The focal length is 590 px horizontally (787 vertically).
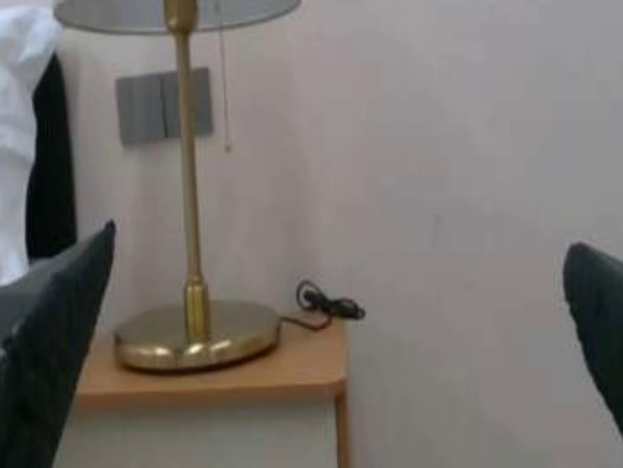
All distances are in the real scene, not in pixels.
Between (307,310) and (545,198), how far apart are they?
17.36 inches

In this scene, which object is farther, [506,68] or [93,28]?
[506,68]

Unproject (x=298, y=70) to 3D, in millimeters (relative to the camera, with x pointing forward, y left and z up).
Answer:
(1050, 24, 218)

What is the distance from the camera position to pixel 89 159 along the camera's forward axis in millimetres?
1071

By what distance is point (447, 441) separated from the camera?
1.06m

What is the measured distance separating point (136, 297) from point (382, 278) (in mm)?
455

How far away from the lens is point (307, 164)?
1.06 meters

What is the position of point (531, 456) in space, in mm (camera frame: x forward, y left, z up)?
(1053, -397, -302)

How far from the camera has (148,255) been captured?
1075 mm

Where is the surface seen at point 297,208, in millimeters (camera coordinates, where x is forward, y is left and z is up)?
(1060, 27, 33)

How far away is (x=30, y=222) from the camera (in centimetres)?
98.9

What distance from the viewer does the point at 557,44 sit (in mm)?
1018

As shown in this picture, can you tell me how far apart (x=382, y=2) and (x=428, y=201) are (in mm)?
273

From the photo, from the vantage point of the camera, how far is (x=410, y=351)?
105.8cm

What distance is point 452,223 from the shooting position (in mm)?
1044

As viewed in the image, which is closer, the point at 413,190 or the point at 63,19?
the point at 63,19

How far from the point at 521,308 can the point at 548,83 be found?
296 millimetres

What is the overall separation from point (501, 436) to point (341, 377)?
51.1cm

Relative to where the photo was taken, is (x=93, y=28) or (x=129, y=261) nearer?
(x=93, y=28)

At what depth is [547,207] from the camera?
1.03 m

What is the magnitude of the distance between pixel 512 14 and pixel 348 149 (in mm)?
327
